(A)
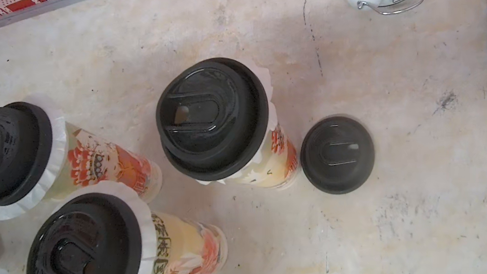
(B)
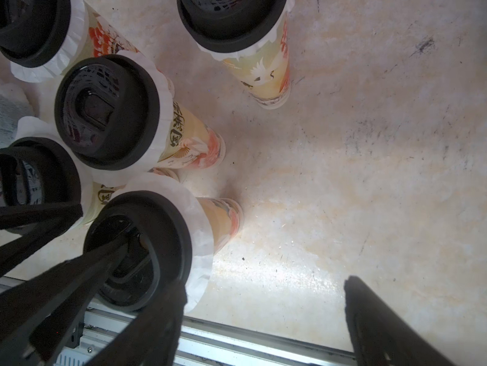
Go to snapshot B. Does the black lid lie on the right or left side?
Left.

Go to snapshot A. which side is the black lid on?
Right.

